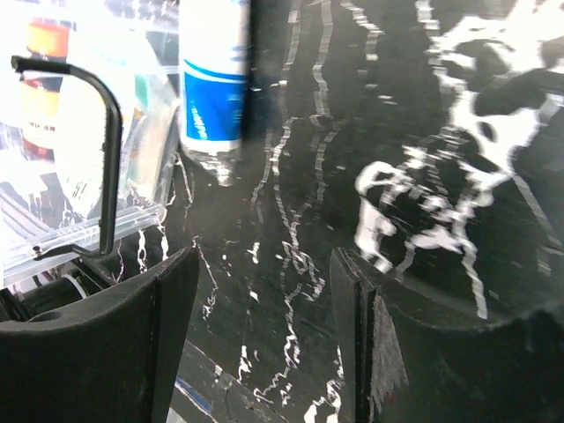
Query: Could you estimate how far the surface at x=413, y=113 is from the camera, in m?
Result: roughly 0.144 m
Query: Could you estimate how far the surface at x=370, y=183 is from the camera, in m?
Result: roughly 0.165 m
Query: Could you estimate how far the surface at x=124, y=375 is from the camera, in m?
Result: roughly 0.076 m
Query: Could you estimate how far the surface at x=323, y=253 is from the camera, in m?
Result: roughly 0.194 m
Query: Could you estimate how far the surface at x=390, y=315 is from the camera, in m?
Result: roughly 0.076 m
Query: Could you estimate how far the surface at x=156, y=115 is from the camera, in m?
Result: roughly 0.217 m
